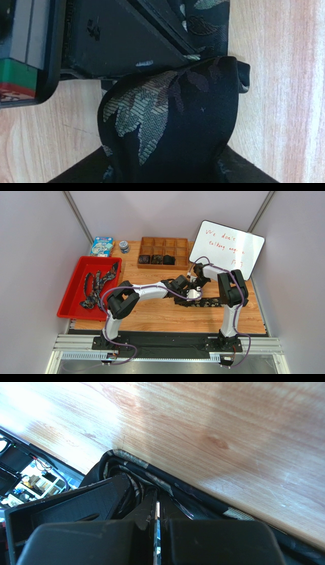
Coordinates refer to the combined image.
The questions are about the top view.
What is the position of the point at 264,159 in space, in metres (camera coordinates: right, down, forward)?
(0.046, 0.030, 0.162)

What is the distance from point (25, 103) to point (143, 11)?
50 mm

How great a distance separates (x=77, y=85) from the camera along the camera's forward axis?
0.17 metres

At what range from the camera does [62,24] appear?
71 mm

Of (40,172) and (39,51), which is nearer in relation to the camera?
(39,51)

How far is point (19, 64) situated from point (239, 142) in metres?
0.12

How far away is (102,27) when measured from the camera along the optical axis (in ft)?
0.28

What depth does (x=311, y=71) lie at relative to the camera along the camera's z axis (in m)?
0.15

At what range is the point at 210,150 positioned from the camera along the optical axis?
113mm

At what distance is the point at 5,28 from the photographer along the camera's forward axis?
0.200 feet

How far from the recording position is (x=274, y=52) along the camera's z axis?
14.9cm

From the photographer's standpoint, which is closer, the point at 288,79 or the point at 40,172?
the point at 288,79

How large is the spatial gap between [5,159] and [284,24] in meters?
0.14

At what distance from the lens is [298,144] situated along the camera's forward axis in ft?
0.52

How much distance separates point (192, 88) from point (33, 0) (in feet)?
0.21

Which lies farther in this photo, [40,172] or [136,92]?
[40,172]

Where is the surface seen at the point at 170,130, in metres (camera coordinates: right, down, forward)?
(0.002, 0.012, 0.110)
